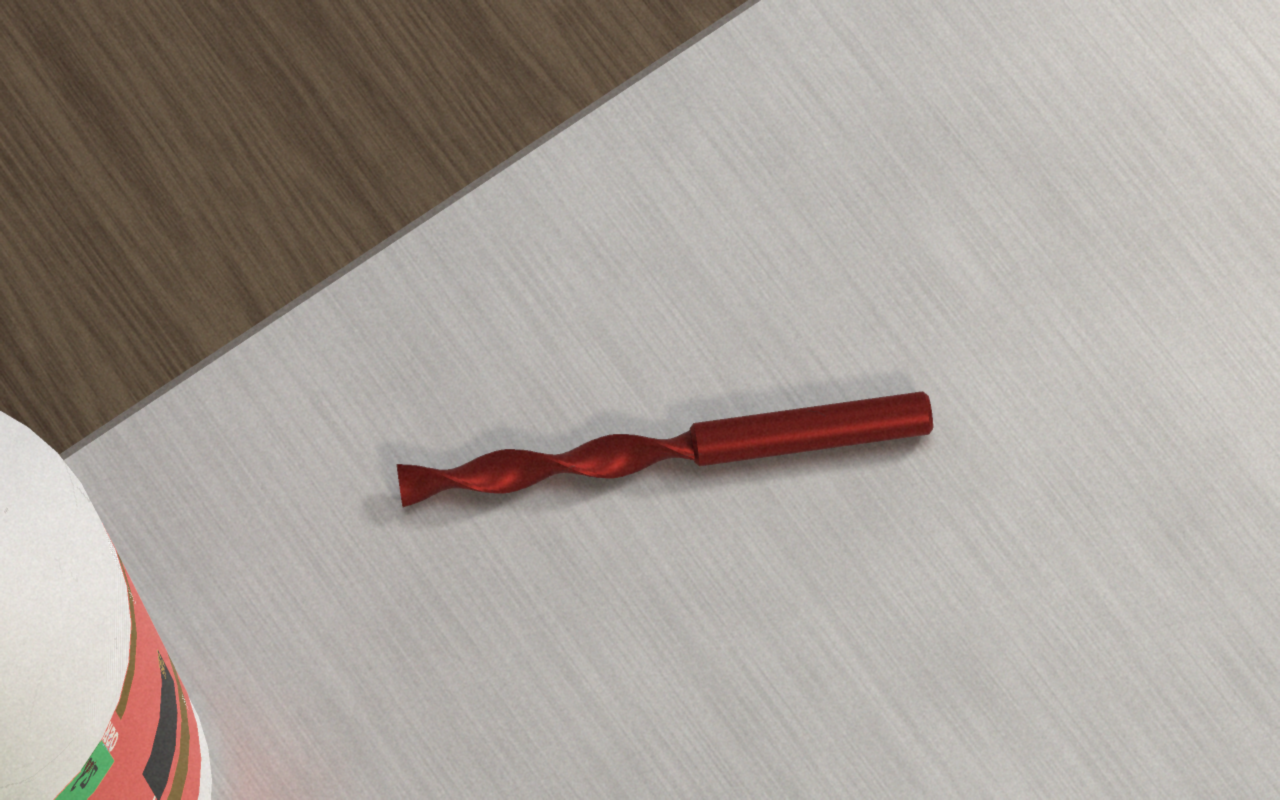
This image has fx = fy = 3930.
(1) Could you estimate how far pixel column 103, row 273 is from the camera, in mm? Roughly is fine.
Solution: 1390mm
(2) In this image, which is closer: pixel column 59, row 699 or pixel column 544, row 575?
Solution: pixel column 59, row 699
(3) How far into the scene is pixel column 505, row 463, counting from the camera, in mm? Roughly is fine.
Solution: 635mm
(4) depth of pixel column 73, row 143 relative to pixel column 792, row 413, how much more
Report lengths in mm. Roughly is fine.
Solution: 770mm
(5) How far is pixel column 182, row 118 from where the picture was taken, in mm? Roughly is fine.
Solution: 1408mm
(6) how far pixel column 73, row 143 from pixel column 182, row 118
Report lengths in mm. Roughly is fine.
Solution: 40mm
